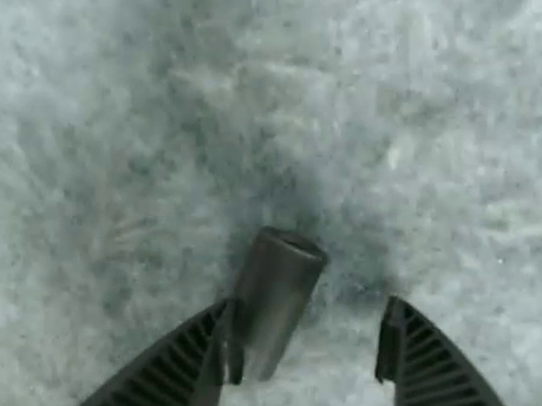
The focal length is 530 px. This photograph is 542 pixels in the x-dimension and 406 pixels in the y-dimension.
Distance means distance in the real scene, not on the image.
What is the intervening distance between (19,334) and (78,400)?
2.5cm

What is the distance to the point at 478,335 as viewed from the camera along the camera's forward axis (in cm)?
12.0

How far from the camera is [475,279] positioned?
0.121 meters

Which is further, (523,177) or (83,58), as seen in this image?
(83,58)

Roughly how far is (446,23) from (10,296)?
0.134 meters

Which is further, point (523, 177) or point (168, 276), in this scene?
point (168, 276)

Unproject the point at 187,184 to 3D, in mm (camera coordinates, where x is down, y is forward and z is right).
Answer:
(-5, 137, -22)

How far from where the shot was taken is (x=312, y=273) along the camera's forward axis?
0.122 metres

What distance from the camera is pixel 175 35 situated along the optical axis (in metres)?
0.138

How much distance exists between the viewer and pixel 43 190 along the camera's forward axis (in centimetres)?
14.7

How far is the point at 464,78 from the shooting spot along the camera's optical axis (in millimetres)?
121

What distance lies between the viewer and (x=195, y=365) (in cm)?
10.3

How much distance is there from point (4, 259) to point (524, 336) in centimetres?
13.6

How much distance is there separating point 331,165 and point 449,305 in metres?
0.043

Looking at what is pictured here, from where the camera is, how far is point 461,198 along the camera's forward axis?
121 mm

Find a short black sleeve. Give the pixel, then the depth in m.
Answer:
[274,301], 0.123 m

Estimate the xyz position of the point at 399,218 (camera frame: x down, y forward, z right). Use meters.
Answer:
(0.004, 0.124, 0.030)
